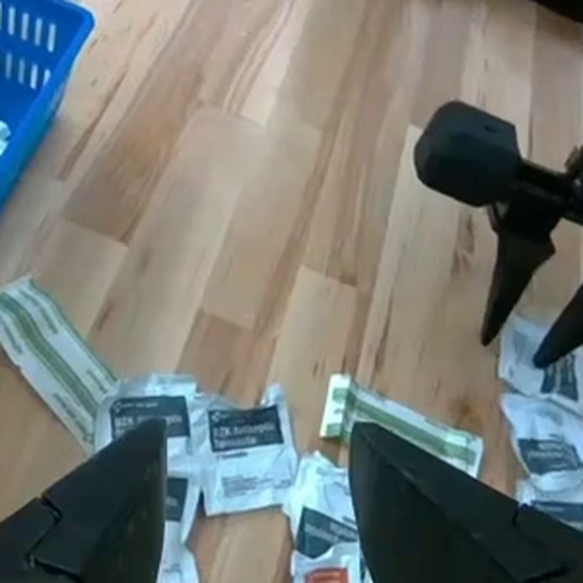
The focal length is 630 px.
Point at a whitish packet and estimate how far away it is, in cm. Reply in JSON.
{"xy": [352, 405], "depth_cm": 31.1}
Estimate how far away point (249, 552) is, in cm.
27.0
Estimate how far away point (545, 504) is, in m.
0.314
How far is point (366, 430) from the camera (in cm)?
10.2
